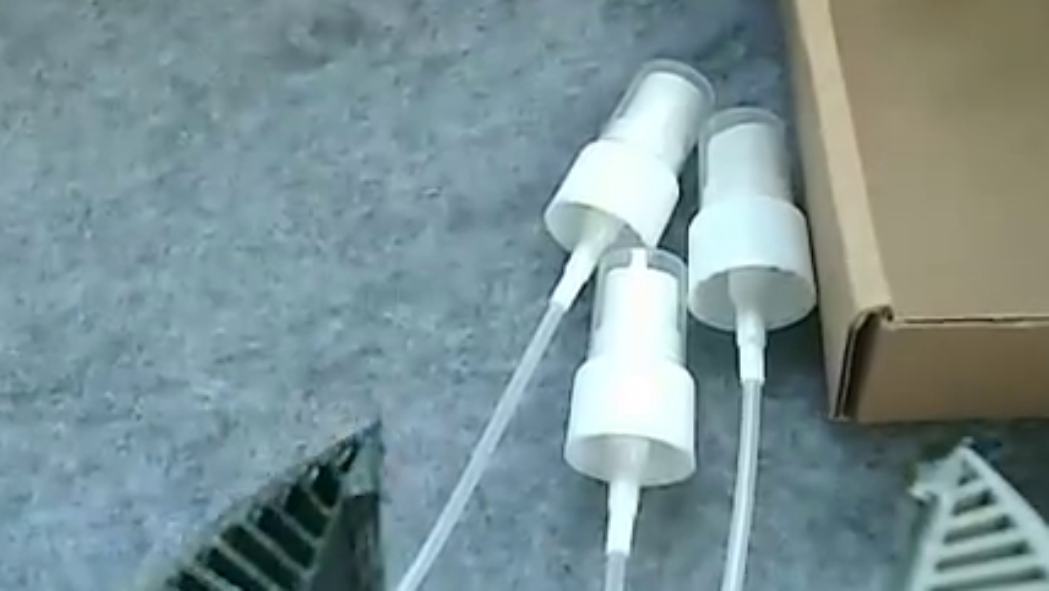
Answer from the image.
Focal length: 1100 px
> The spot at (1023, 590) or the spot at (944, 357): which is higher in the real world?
spot at (1023, 590)
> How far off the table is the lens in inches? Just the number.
7.9
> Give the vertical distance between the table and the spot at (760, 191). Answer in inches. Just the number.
0.7
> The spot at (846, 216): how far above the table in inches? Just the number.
1.7
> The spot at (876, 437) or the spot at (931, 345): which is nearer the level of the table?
spot at (876, 437)
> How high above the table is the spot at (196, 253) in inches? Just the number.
0.0
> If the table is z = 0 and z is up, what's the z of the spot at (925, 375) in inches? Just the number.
1.1
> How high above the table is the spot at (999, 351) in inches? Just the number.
1.4
